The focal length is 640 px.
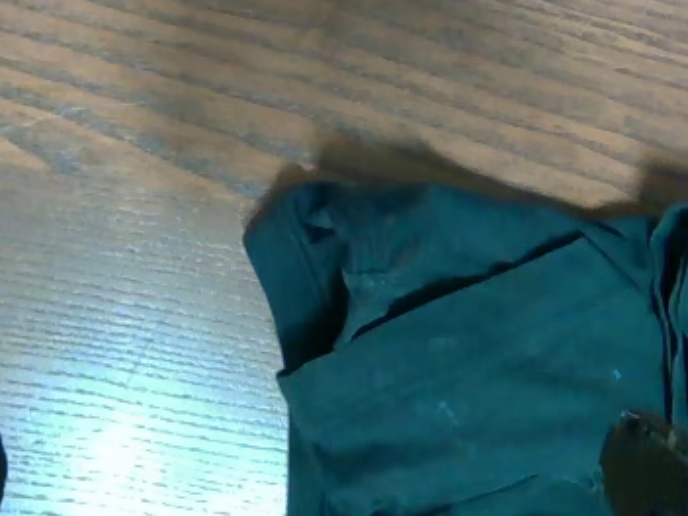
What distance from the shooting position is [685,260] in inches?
9.78

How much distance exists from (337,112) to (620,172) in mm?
119

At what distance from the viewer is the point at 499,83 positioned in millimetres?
252

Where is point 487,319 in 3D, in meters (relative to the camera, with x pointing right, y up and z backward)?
(0.051, -0.022, -0.234)

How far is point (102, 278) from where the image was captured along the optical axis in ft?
0.76

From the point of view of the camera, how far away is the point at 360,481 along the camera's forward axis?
9.41 inches

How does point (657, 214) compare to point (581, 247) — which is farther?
point (657, 214)

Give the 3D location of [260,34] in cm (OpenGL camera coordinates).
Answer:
(-3.2, 8.5, -23.5)

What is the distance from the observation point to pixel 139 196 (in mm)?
232

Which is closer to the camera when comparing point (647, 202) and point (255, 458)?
point (255, 458)

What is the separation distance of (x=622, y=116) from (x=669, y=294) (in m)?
0.07

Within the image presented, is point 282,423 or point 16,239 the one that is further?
point 282,423

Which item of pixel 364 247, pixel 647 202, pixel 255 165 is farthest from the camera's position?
pixel 647 202

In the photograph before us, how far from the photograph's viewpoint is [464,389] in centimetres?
23.6

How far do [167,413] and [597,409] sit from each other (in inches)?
6.50

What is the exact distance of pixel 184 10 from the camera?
0.23 m

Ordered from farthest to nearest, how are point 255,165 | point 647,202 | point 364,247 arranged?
point 647,202 > point 255,165 > point 364,247

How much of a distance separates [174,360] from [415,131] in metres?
0.13

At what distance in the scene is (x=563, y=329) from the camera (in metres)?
0.24

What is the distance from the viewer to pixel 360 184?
0.24m

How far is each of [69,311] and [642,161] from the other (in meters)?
0.23

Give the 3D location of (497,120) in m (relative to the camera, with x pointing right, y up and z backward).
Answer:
(0.060, 0.055, -0.253)

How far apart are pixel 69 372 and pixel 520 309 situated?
6.62 inches
